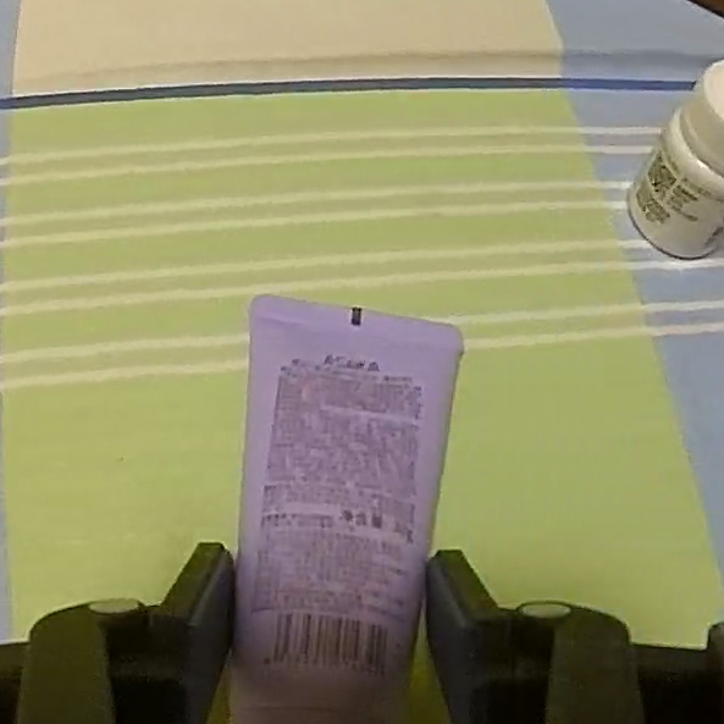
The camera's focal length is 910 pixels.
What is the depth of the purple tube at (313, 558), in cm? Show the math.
Actual size: about 2.8 cm
Endpoints: (235, 554), (425, 566)
Size in pixels = sqrt((425 - 235)^2 + (566 - 554)^2) = 190 px
Distance = focal length * actual size / size in pixels = 910 * 2.8 / 190 = 13.4 cm
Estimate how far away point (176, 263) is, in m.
0.197
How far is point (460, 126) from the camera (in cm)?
22.0
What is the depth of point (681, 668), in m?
0.090
